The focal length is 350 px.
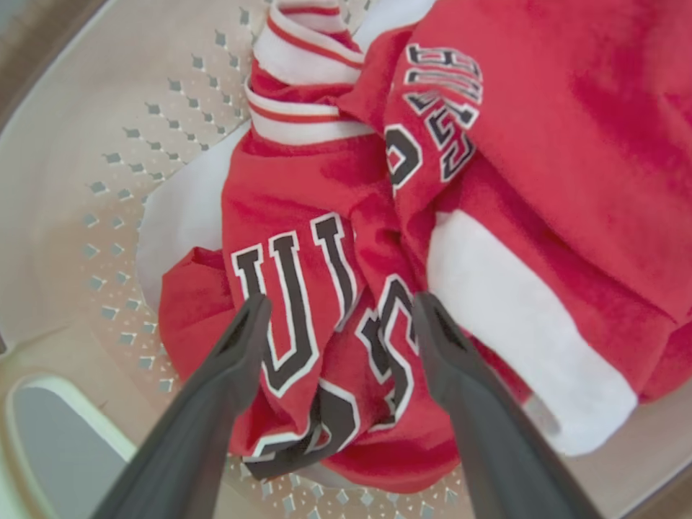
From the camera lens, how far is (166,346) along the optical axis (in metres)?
0.155

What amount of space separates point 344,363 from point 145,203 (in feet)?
0.413

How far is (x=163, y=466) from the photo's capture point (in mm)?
56

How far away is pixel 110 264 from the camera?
0.494ft

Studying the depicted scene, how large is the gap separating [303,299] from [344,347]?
0.073 ft

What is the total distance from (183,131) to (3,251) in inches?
3.48

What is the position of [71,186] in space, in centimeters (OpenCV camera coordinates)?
(-10.4, -2.8, 12.8)

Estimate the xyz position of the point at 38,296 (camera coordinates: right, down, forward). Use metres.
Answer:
(-0.107, 0.013, 0.115)

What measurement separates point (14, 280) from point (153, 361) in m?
0.060

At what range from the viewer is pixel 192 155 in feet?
0.583

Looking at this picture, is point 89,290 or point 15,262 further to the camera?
point 89,290

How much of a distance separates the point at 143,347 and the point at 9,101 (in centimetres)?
10.0

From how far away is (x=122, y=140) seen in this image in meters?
0.139

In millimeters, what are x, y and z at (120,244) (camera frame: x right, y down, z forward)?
(-104, -7, 157)

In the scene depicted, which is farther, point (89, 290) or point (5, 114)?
point (89, 290)

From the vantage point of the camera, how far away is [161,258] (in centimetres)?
17.1

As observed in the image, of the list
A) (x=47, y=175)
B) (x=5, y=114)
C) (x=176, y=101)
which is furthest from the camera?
(x=176, y=101)

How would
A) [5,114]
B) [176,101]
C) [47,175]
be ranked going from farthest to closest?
[176,101] → [47,175] → [5,114]

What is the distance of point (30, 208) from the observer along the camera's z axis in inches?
4.52

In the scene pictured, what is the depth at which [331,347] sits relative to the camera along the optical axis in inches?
4.84

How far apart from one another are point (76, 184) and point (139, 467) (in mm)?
120

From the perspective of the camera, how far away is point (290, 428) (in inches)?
4.50
